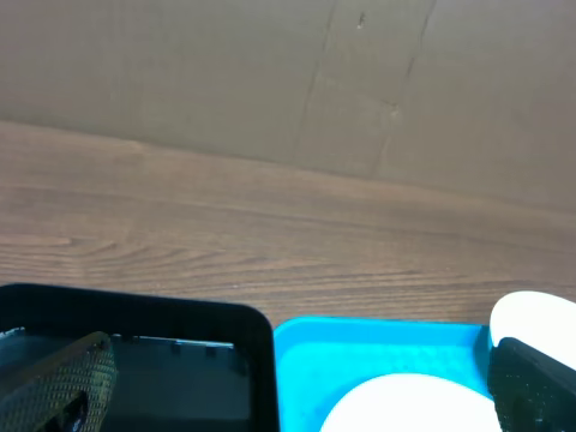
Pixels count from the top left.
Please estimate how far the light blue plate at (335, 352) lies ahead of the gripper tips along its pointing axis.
16.8 cm in the pointing direction.
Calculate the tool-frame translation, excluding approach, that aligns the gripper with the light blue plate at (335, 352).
The gripper should go 2.6 cm to the right and 16.9 cm down.
